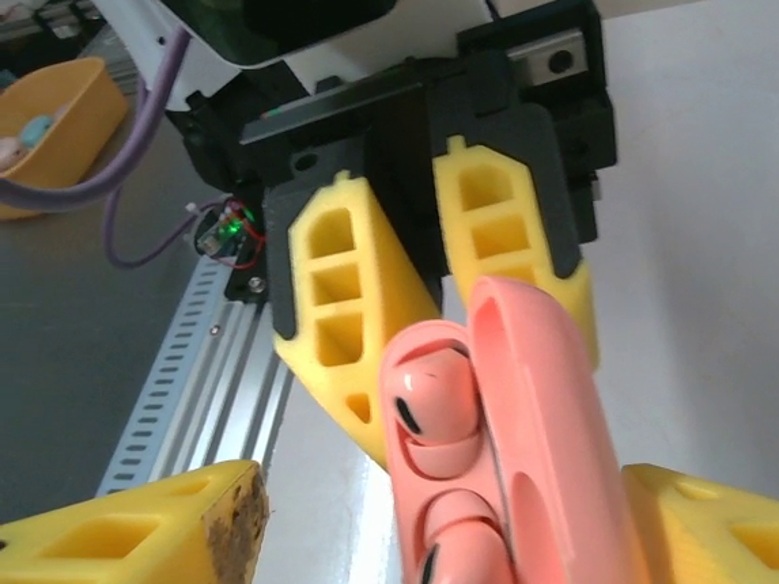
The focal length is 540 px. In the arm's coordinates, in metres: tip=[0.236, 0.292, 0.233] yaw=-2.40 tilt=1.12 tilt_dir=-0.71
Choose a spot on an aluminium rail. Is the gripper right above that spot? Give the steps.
Aluminium rail: at (177, 378)
Spot straight below the gripper: (440, 488)
Gap right in the image ≈ -0.266 m
Gap up in the image ≈ 0.170 m
Image right, in the arm's axes = (cos(yaw), sin(yaw)) = (cos(-2.40), sin(-2.40)) = (-0.737, -0.675)
Image up, in the arm's axes = (-sin(yaw), cos(yaw)) = (0.675, -0.737)
Move = gap right × image right + gap up × image up = -0.266 × (-0.737, -0.675) + 0.170 × (0.675, -0.737) = (0.311, 0.054) m
Goal = tip + move = (0.236, 0.292) + (0.311, 0.054) = (0.547, 0.346) m
Length of the move = √(0.311² + 0.054²) = 0.316 m
Lined up (within 0.02 m)? 0.316 ≥ 0.02, so no
